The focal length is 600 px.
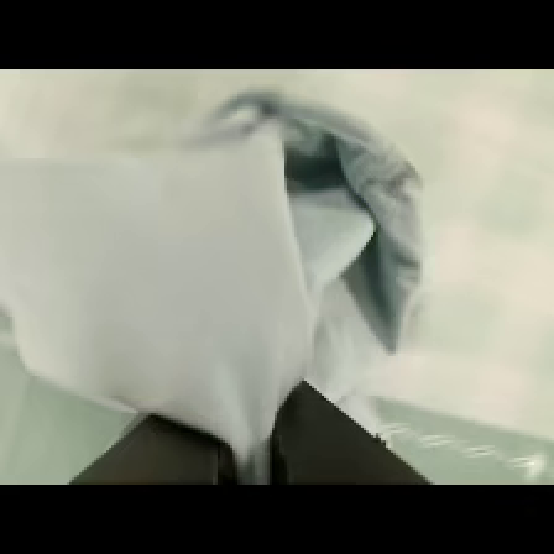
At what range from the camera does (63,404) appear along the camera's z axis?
1.178 feet

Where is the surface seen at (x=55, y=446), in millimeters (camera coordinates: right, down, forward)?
(-123, 97, 359)

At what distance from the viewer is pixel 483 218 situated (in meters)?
0.402

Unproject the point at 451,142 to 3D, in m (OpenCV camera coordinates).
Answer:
(0.126, -0.094, 0.387)

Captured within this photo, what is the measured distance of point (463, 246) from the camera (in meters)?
0.403

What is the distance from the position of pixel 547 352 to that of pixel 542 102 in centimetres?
17.3

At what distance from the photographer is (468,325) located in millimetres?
413

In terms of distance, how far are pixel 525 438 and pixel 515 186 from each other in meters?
0.181

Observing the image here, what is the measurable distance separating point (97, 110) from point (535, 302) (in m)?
0.320

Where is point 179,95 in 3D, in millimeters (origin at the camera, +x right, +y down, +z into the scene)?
(-47, -114, 353)

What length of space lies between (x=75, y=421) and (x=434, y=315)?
244 mm

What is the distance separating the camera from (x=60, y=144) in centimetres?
34.5

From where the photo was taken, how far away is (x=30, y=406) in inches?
14.03

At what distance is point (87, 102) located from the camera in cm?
34.6

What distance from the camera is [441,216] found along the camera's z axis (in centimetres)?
39.7

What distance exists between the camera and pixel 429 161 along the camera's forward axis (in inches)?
15.26

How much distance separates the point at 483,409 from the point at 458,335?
58 mm

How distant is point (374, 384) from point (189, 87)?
22.4 cm
